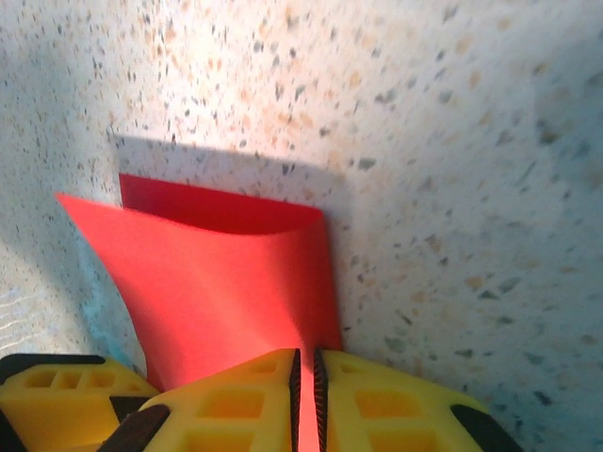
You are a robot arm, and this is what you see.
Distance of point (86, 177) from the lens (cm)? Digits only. 15.4
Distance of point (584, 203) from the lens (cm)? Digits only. 5.4
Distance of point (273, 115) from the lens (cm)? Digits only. 8.6
